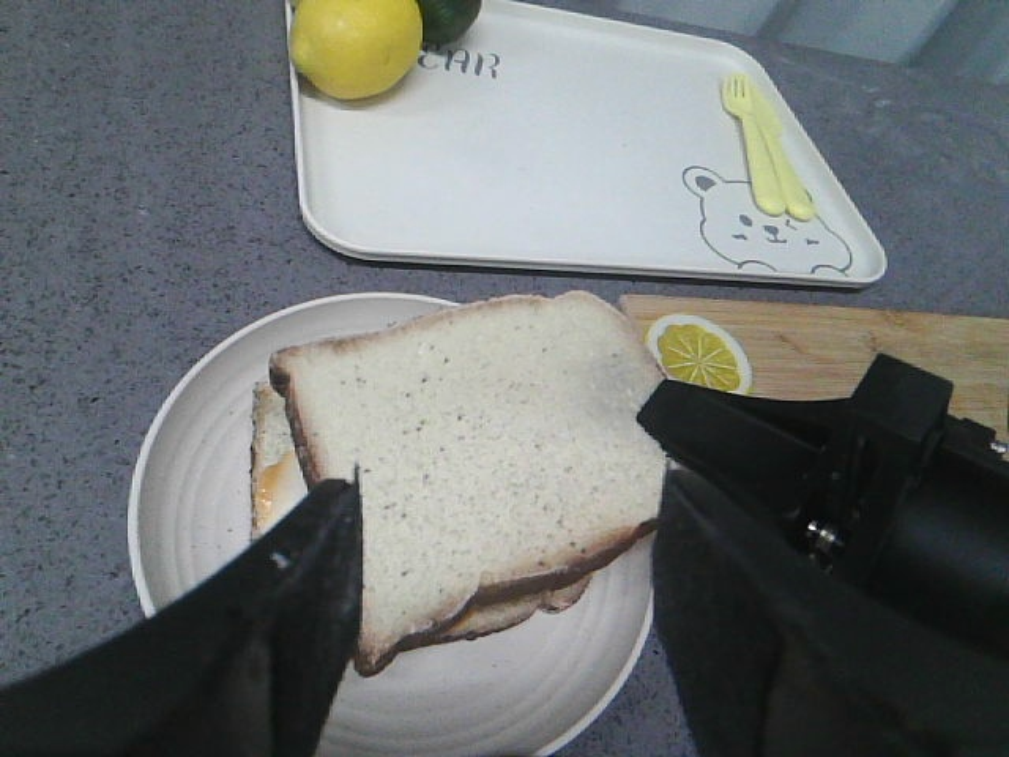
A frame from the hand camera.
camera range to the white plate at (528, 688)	285 millimetres
